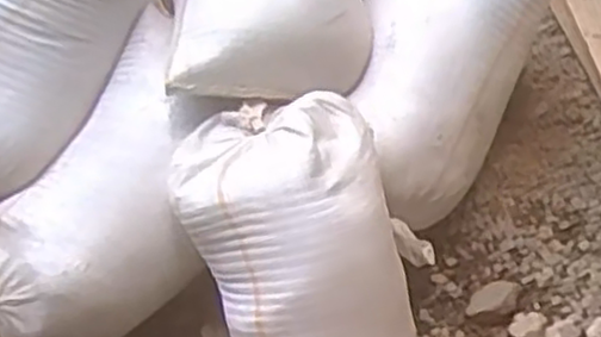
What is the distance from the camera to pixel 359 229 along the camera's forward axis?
1165mm

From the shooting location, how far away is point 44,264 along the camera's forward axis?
124.2cm

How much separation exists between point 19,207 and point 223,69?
1.188ft

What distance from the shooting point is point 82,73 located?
4.382 feet

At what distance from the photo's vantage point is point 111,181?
1.277 m

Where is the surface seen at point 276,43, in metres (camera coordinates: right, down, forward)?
(-0.034, -0.188, 1.285)

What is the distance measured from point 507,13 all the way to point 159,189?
2.070 feet

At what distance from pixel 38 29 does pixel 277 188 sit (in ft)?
1.500

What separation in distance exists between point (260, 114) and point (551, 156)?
0.597m

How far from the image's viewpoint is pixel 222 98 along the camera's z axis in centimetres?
129.3

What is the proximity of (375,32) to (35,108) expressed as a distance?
53.7 cm

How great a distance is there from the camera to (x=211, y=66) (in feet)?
4.105

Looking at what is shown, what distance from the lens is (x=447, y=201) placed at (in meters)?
1.404

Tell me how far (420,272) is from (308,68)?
414 mm

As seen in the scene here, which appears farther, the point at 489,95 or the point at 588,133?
the point at 588,133

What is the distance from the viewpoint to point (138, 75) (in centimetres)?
134.8

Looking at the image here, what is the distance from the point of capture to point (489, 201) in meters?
1.514

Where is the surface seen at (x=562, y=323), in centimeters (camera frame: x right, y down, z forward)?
(43.6, 25.8, 136.9)

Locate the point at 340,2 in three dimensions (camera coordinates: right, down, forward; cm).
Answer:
(6.5, -26.1, 133.8)
